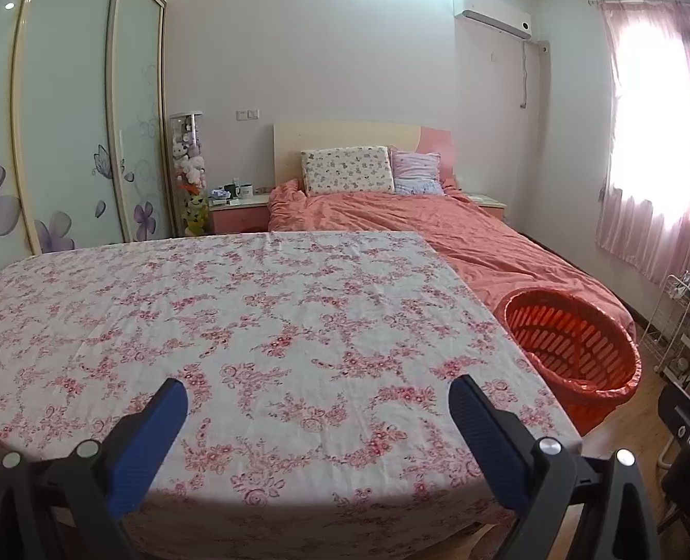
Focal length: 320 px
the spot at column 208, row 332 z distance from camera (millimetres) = 358
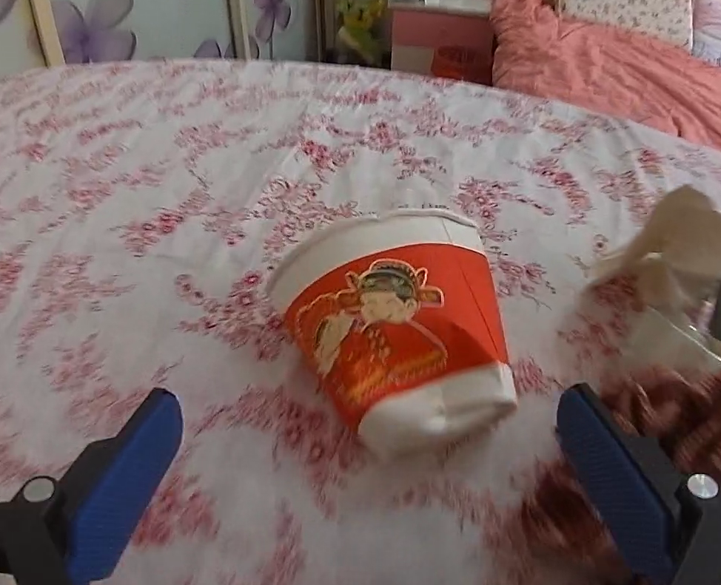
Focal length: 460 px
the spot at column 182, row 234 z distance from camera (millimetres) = 238
